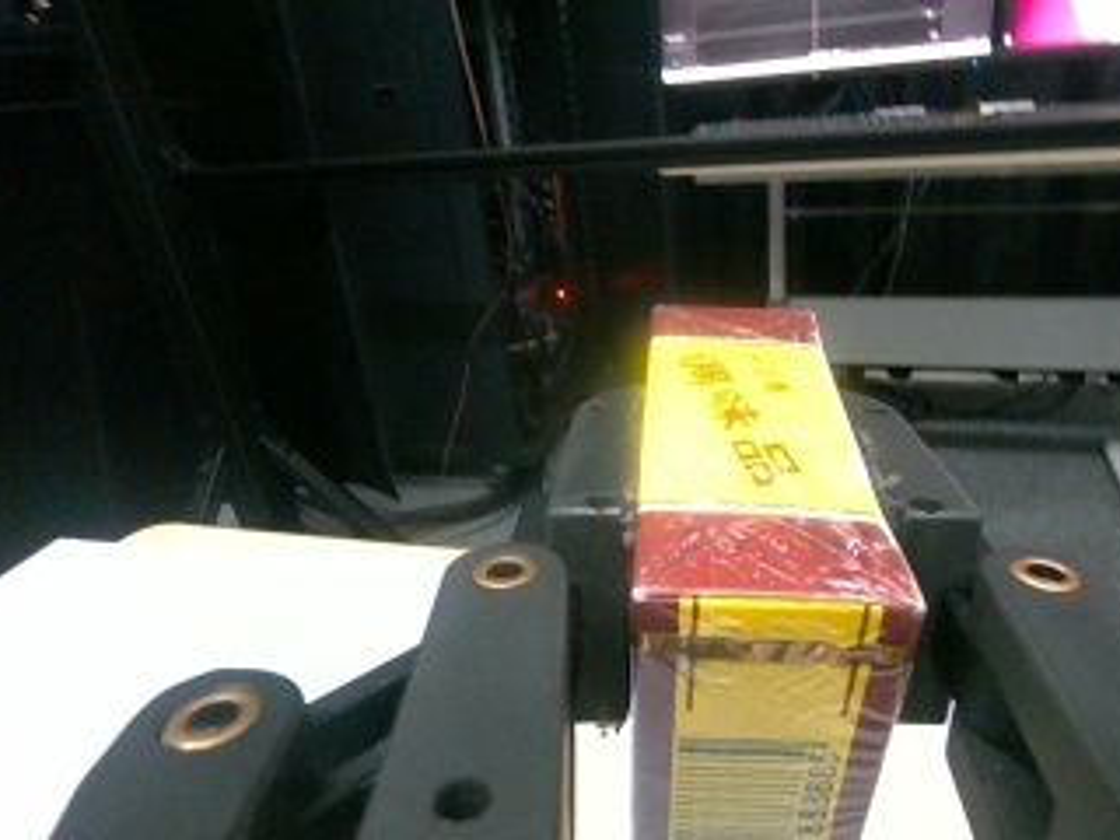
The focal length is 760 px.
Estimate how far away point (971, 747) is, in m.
0.071
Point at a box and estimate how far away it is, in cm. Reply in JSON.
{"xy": [764, 579], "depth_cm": 6.9}
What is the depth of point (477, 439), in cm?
166.4
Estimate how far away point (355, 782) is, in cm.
6.3
